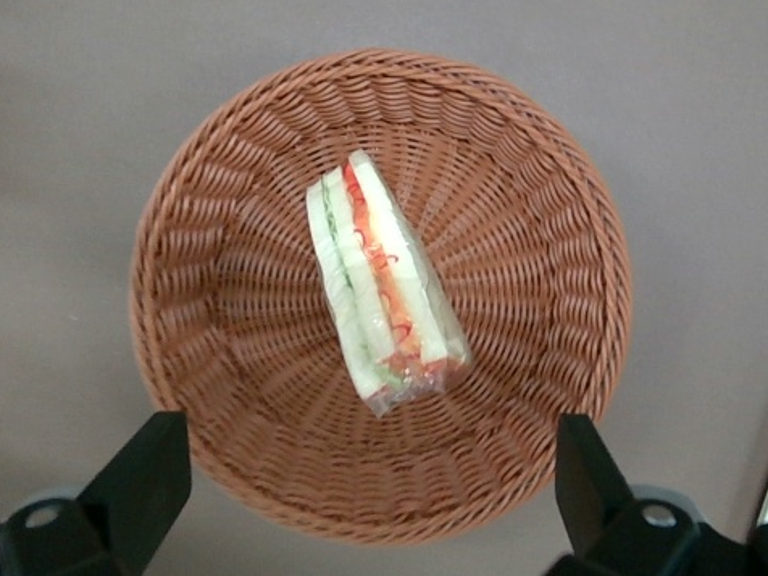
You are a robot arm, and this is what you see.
Question: If only the left half of the picture were kept, would the part of the basket at pixel x=228, y=313 be cropped out?
Answer: No.

Question: If the hand sits mid-frame, which side of it, right or left, has more room to spare because of the basket at pixel x=228, y=313?
Answer: Right.

